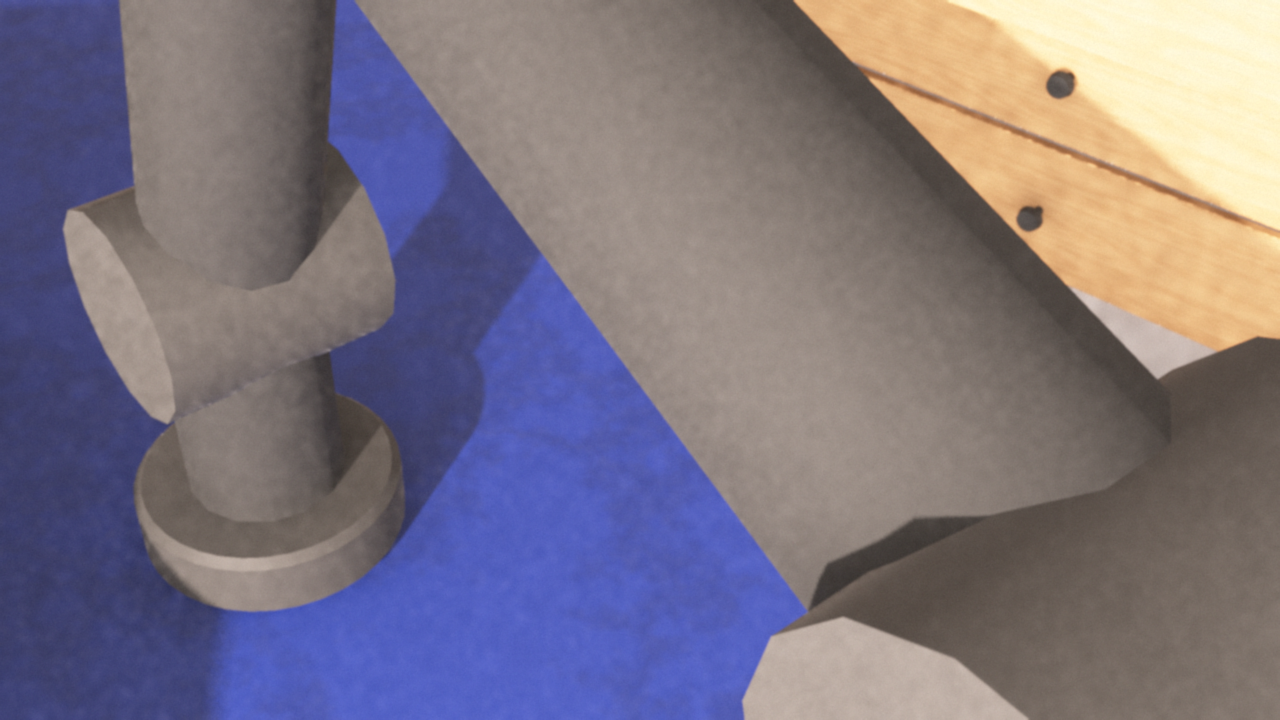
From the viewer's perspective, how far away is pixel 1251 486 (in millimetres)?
225

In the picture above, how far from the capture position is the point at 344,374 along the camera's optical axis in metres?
0.827

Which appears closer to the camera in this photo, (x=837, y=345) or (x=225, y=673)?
(x=837, y=345)

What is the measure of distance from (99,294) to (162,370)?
5.6 centimetres

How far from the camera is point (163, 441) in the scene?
0.734 m

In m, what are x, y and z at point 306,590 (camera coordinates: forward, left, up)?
(0.695, 0.151, -0.104)

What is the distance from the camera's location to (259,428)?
66.0 centimetres

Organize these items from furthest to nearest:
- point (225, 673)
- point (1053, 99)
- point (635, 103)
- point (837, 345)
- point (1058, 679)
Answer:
point (1053, 99) → point (225, 673) → point (635, 103) → point (837, 345) → point (1058, 679)

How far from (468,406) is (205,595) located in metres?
0.177

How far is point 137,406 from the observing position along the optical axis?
2.637 feet

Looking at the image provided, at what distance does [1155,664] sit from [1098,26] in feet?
4.068

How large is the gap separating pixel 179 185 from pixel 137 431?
0.268 m

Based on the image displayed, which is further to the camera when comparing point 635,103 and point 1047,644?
point 635,103

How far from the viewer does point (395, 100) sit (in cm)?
104.3

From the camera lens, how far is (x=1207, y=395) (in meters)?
0.251

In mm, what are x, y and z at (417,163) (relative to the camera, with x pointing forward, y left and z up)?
(985, 142, 126)

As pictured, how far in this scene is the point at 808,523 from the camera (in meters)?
0.254

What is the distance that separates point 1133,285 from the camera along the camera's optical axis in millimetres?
1572

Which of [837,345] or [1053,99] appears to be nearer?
[837,345]

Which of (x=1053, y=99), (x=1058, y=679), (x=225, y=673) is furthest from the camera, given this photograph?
(x=1053, y=99)

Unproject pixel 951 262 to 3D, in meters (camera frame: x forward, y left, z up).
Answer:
(0.256, -0.052, 0.016)

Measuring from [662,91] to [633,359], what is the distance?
50 millimetres

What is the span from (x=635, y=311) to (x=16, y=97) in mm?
878
